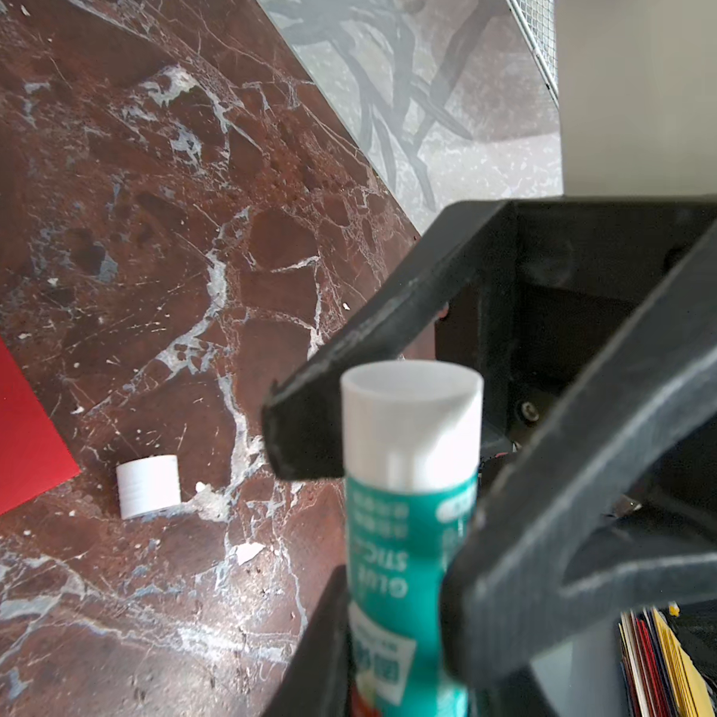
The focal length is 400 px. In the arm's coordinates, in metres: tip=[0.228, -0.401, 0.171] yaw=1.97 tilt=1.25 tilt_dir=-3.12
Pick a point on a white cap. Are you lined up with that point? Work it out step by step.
White cap: pixel (149, 476)
Where the gripper would land if lowered vertically: (151, 621)
Offset right in the image: about -0.027 m
Offset up in the image: about 0.051 m
Image right, in the arm's axes = (cos(yaw), sin(yaw)) = (cos(1.97), sin(1.97)) = (-0.389, 0.921)
Image up, in the arm's axes = (-sin(yaw), cos(yaw)) = (-0.921, -0.389)
Move = offset right * image right + offset up * image up = -0.027 * (-0.389, 0.921) + 0.051 * (-0.921, -0.389) = (-0.036, -0.045) m
Goal = tip + move = (0.228, -0.401) + (-0.036, -0.045) = (0.192, -0.446) m
Length of the move = sqrt((-0.036)^2 + (-0.045)^2) = 0.058 m
Lined up (within 0.02 m)? 0.058 >= 0.02, so no
